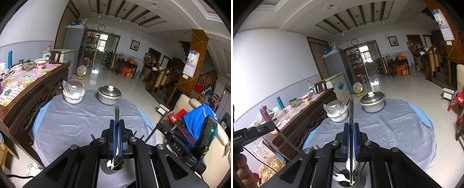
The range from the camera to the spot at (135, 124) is 0.66 m.
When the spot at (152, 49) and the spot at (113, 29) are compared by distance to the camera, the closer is the spot at (113, 29).
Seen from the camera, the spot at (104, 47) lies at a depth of 4.42 m.
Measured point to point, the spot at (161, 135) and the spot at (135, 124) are 1.20 m apart.
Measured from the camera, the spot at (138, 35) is 3.91 m away.
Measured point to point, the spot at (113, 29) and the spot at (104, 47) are 1.24 m apart.
